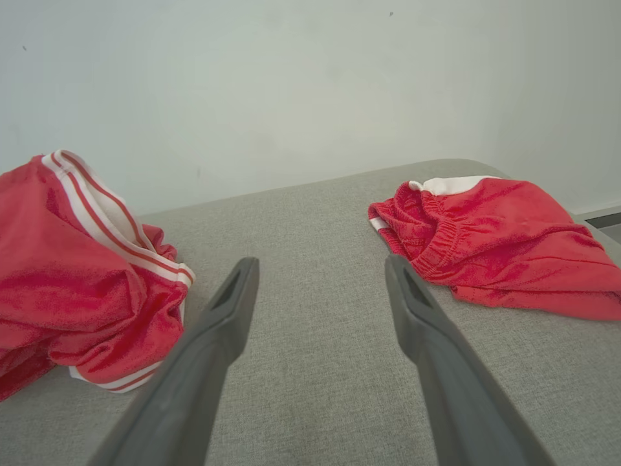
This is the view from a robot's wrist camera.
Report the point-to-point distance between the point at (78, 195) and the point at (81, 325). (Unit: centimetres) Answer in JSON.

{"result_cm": 8.8}

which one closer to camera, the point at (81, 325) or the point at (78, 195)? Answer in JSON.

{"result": "point at (81, 325)"}

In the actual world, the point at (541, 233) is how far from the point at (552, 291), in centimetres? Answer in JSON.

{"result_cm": 4.8}

